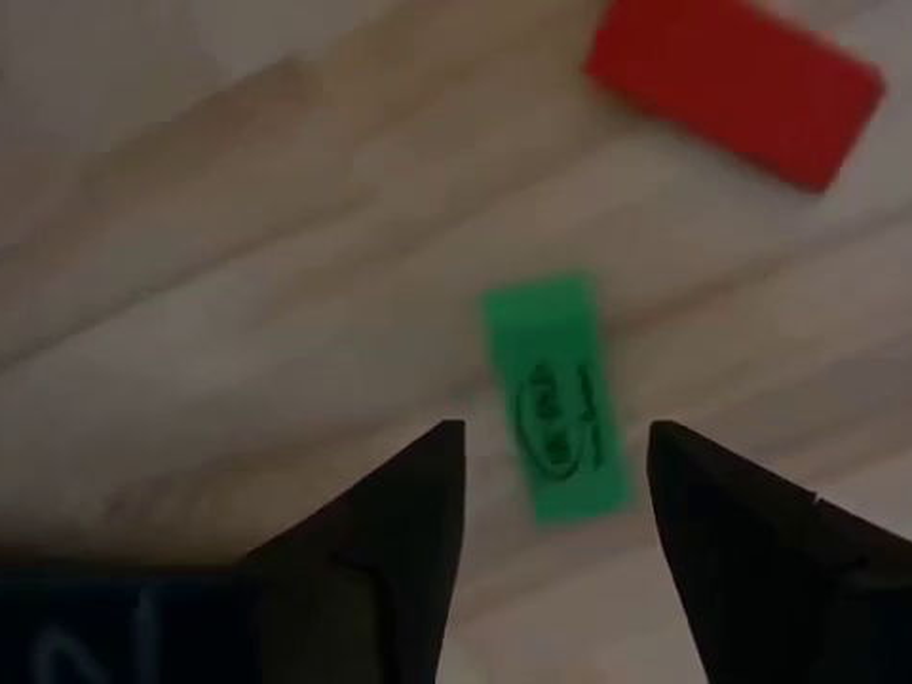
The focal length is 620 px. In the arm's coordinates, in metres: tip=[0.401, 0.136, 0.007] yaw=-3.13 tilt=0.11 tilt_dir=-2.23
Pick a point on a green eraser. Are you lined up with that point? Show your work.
Green eraser: at (557, 398)
Spot straight below the gripper: (555, 425)
Gap right in the picture ≈ 0.000 m
Gap up in the picture ≈ 0.006 m
Picture right, in the arm's axes = (cos(yaw), sin(yaw)) = (cos(-3.13), sin(-3.13)) = (-1.000, -0.012)
Picture up, in the arm's axes = (-sin(yaw), cos(yaw)) = (0.012, -1.000)
Move = gap right × picture right + gap up × picture up = 0.000 × (-1.000, -0.012) + 0.006 × (0.012, -1.000) = (0.000, -0.006) m
New position = tip + move = (0.401, 0.136) + (0.000, -0.006) = (0.401, 0.130) m
Length of the move = √(0.000² + (-0.006)²) = 0.006 m
Lined up (within 0.02 m)? 0.006 < 0.02, so yes
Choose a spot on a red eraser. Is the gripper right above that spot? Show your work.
Red eraser: at (734, 86)
Spot straight below the gripper: (555, 425)
Gap right in the picture ≈ 0.027 m
Gap up in the picture ≈ 0.062 m
Picture right, in the arm's axes = (cos(yaw), sin(yaw)) = (cos(-3.13), sin(-3.13)) = (-1.000, -0.012)
Picture up, in the arm's axes = (-sin(yaw), cos(yaw)) = (0.012, -1.000)
Move = gap right × picture right + gap up × picture up = 0.027 × (-1.000, -0.012) + 0.062 × (0.012, -1.000) = (-0.026, -0.062) m
New position = tip + move = (0.401, 0.136) + (-0.026, -0.062) = (0.375, 0.074) m
Length of the move = √((-0.026)² + (-0.062)²) = 0.067 m
Lined up (within 0.02 m)? 0.067 ≥ 0.02, so no
